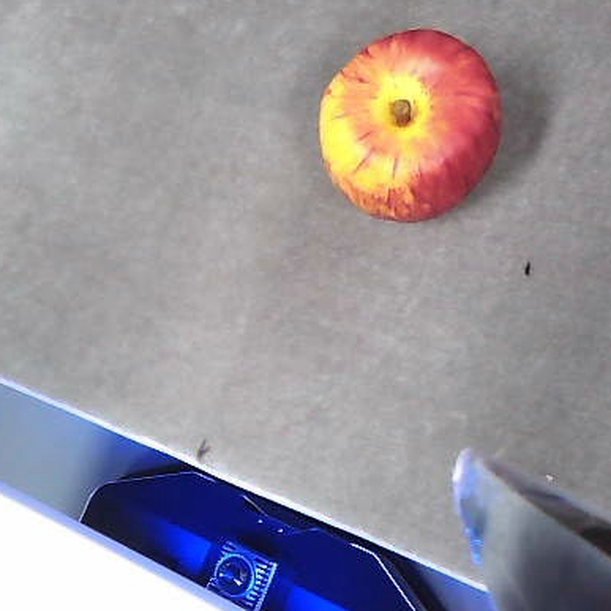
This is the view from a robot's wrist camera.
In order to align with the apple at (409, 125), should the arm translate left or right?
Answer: Right, I think.
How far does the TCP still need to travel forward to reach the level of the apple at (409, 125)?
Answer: It's 0.165 m.
